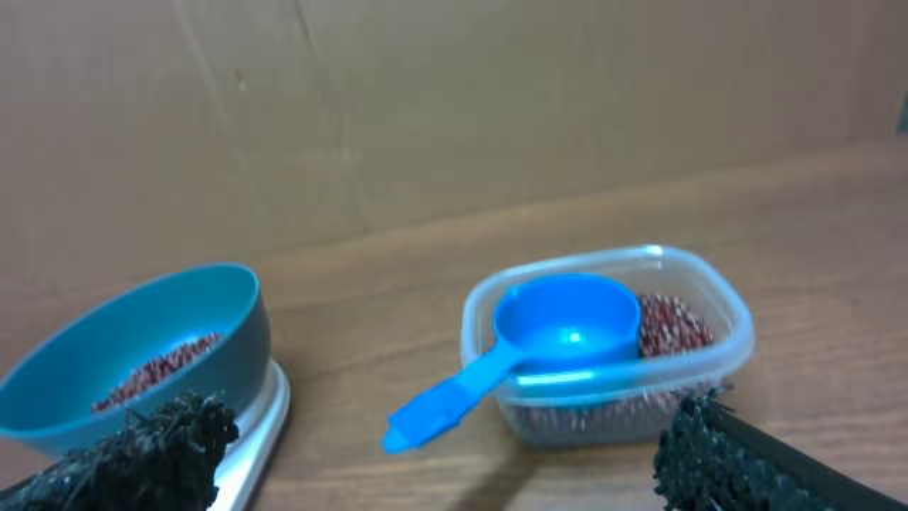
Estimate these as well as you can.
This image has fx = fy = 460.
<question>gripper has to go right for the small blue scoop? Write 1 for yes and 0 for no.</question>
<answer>1</answer>
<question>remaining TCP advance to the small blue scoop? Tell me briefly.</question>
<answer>7.9 in more.</answer>
